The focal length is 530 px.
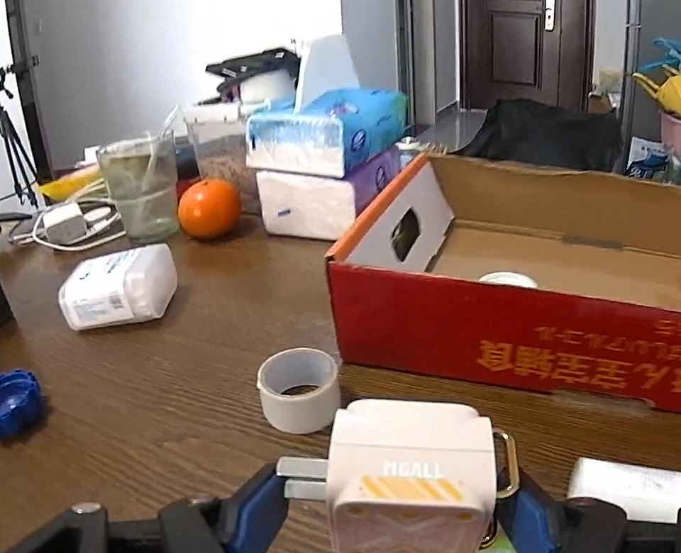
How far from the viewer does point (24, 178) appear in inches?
83.58

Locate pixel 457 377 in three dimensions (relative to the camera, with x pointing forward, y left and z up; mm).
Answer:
(298, -68, -58)

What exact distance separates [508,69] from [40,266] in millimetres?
4520

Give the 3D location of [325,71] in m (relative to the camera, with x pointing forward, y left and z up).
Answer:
(0.462, 0.017, 0.189)

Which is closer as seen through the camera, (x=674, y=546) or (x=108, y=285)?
(x=674, y=546)

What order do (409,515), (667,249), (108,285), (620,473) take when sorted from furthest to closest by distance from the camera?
(667,249) → (108,285) → (620,473) → (409,515)

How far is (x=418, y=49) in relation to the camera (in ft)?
12.153

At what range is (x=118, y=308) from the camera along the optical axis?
377 mm

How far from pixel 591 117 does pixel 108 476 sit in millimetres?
1632

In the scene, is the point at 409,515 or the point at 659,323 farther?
the point at 659,323

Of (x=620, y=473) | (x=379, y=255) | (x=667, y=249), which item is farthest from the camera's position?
(x=667, y=249)

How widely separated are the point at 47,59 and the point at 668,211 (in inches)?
176.20

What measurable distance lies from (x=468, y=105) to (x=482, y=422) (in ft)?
15.974

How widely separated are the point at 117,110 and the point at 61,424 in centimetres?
372.3

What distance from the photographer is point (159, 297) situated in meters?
0.392

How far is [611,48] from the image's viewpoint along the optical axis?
373.8cm

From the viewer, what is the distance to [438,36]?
3940 millimetres

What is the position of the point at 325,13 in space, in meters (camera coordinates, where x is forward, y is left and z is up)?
(2.544, 0.105, 1.391)

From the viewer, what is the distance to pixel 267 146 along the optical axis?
0.463 m

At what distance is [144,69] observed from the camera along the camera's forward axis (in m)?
3.195

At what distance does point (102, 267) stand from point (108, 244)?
0.572 ft

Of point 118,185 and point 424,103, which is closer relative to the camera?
point 118,185

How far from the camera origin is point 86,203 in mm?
659
